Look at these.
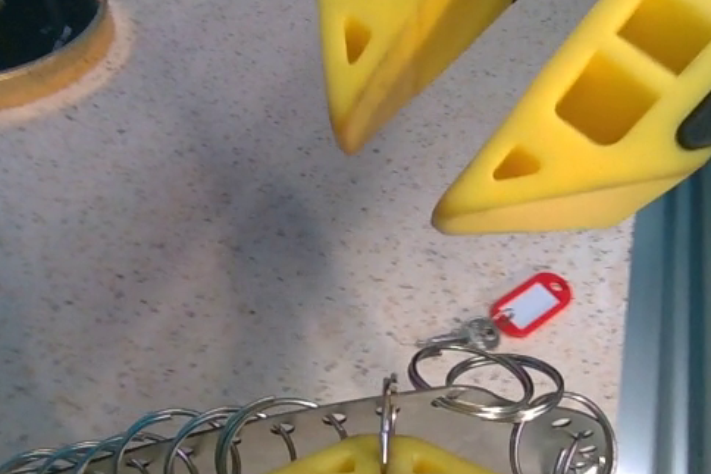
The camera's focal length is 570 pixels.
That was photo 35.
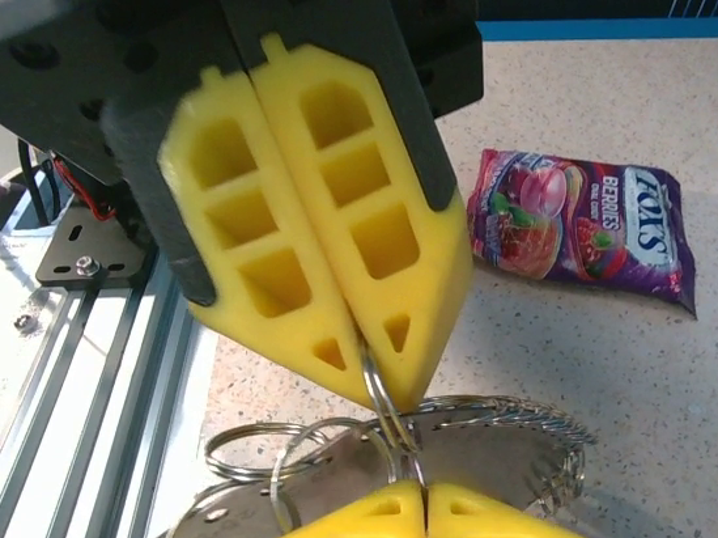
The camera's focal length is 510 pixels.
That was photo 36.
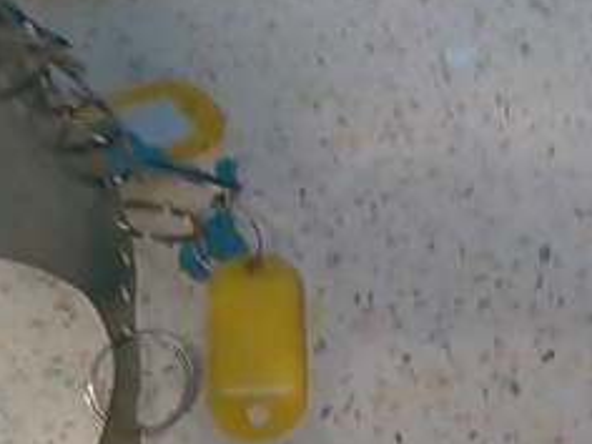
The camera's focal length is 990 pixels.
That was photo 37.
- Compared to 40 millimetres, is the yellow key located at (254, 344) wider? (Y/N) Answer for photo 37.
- N
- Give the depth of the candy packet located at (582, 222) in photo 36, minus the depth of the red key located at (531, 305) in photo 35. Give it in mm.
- 66 millimetres
